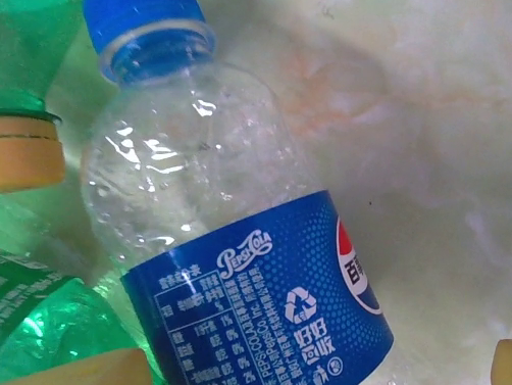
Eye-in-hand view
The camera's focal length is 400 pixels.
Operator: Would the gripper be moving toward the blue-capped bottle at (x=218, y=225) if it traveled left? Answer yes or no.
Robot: yes
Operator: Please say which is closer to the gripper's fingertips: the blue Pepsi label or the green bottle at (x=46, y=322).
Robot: the blue Pepsi label
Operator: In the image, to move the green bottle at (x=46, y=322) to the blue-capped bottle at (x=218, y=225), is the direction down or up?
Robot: up
